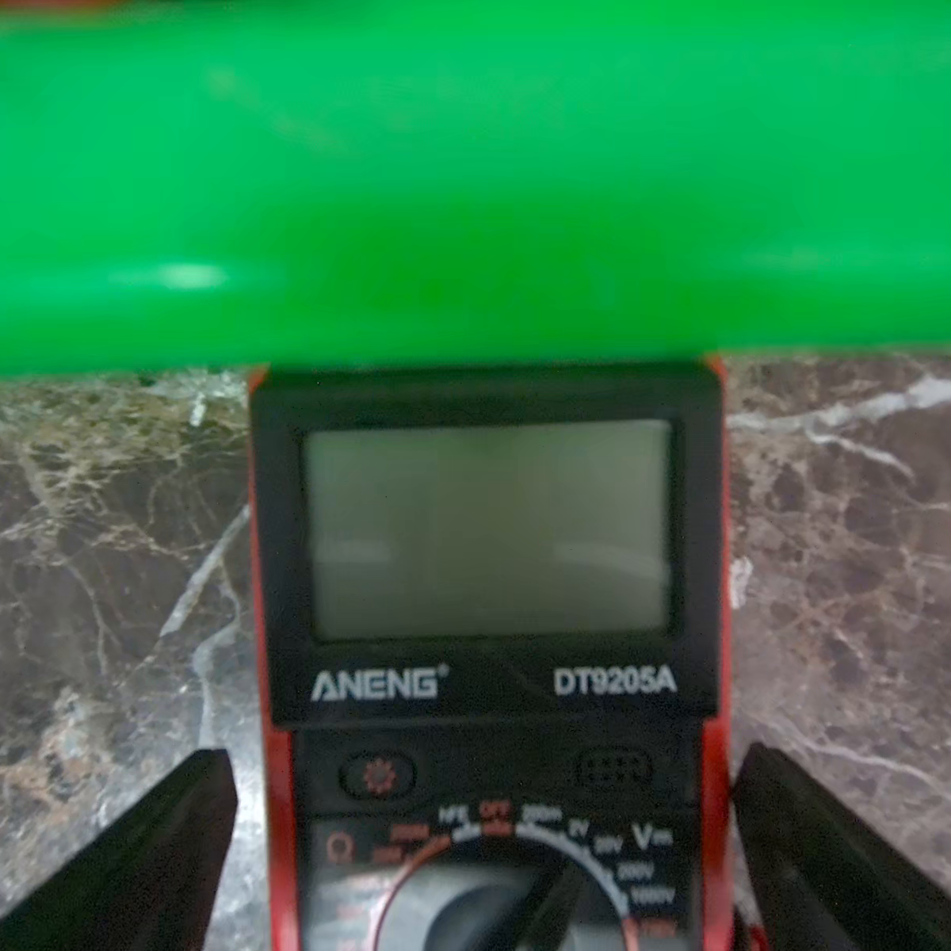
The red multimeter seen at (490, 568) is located 0.036 metres from the end effector's fingertips.
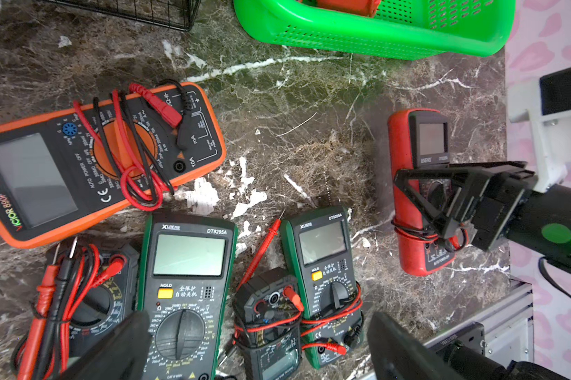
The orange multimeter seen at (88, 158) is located 0.164 metres from the end effector's fingertips.
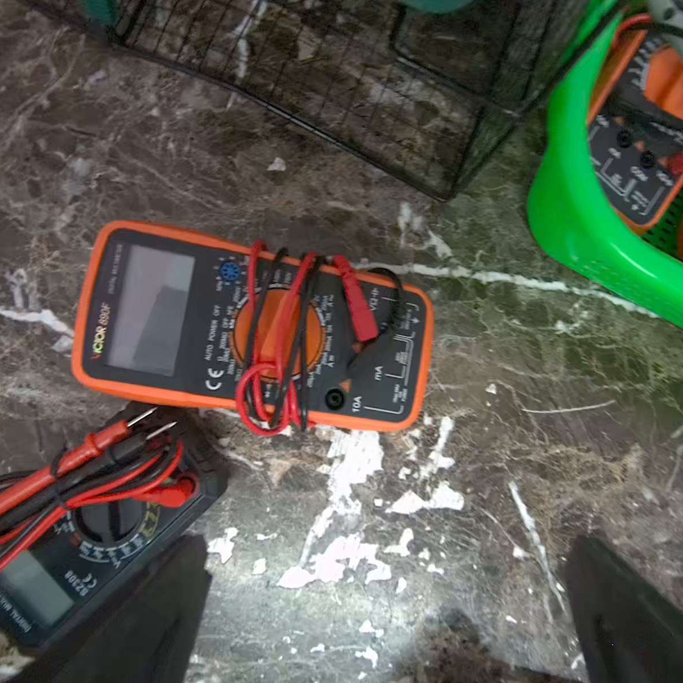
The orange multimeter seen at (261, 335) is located 0.121 metres from the end effector's fingertips.
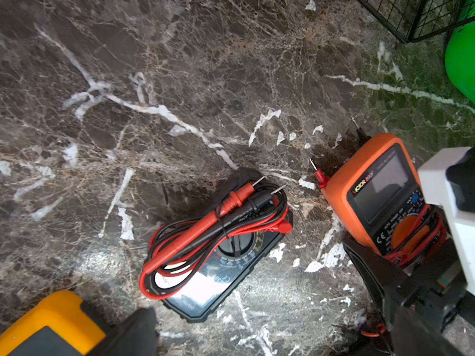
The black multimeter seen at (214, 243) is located 0.093 metres from the end effector's fingertips.
